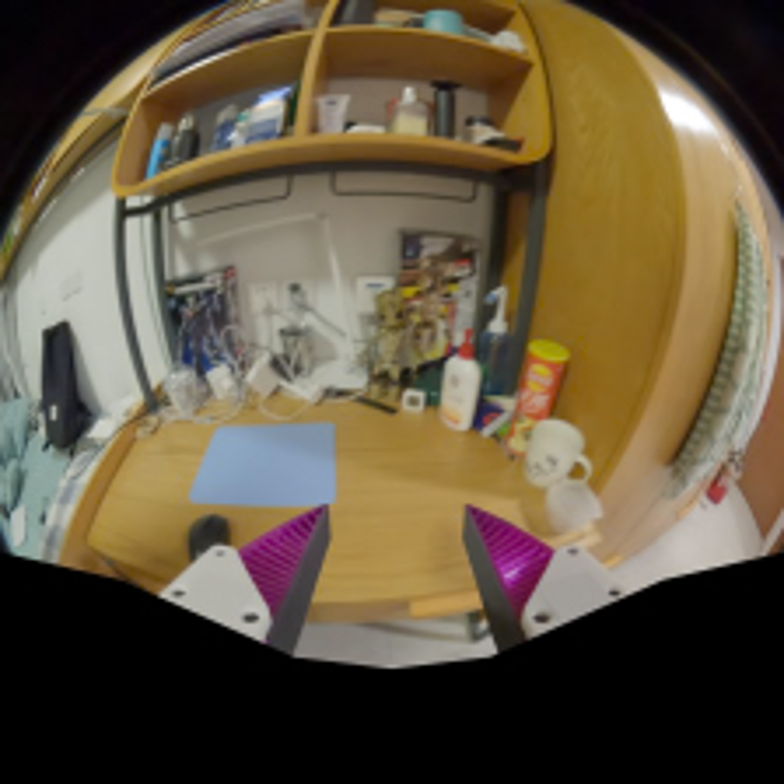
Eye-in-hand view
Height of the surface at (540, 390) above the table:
150 millimeters.
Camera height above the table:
393 millimeters.
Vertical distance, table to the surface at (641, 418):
198 millimeters.
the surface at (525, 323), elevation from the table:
204 millimeters.
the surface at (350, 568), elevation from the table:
0 millimeters.
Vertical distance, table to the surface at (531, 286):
287 millimeters.
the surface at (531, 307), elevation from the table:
240 millimeters.
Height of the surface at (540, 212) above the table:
448 millimeters.
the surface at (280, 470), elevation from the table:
0 millimeters.
